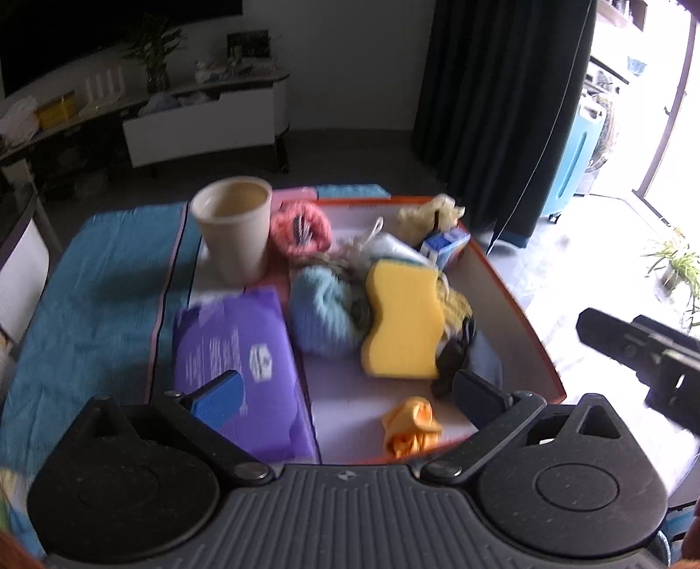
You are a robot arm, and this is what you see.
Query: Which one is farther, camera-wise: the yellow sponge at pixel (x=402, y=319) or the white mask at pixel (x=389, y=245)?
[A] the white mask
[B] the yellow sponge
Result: A
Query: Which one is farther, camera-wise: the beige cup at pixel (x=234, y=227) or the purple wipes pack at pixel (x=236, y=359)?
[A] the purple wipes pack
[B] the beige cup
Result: B
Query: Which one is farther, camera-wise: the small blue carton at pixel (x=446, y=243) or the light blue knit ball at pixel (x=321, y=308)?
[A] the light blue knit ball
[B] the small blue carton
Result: B
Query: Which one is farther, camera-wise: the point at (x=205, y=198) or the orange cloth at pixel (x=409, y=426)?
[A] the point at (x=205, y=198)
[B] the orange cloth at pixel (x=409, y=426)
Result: A
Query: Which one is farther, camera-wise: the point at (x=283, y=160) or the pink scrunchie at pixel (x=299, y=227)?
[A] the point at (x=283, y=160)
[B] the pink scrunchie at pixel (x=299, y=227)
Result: A
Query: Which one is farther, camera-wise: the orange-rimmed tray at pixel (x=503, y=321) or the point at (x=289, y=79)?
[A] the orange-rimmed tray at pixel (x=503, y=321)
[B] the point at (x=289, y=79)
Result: B
